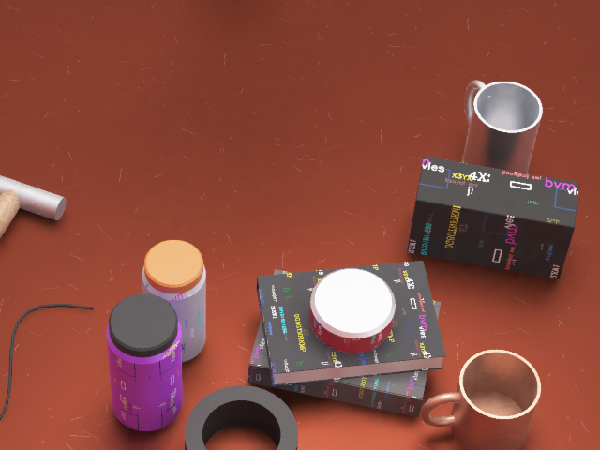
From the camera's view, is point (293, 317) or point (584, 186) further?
point (584, 186)

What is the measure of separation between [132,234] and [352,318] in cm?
29.9

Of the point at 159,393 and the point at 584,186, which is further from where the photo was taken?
the point at 584,186

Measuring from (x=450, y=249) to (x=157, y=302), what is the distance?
37.2 cm

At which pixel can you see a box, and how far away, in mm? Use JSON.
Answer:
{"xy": [493, 217], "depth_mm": 1697}

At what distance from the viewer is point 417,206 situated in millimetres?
1705

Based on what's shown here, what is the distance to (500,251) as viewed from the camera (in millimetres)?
1739

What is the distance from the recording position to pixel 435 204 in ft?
5.569

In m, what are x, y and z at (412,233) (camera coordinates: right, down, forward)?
(0.120, 0.010, 1.743)

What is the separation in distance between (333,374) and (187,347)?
0.151 meters

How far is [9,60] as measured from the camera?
75.41 inches

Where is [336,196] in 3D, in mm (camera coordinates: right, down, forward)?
(40, -32, 1814)

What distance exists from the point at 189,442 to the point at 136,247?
0.282 meters

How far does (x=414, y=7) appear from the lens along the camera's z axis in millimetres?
2001

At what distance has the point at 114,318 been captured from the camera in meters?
1.520

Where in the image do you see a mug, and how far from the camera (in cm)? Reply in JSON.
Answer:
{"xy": [493, 394], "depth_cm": 166.0}

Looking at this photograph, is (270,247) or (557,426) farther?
(270,247)

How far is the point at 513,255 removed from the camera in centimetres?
174.0

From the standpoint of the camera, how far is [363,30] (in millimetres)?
1973
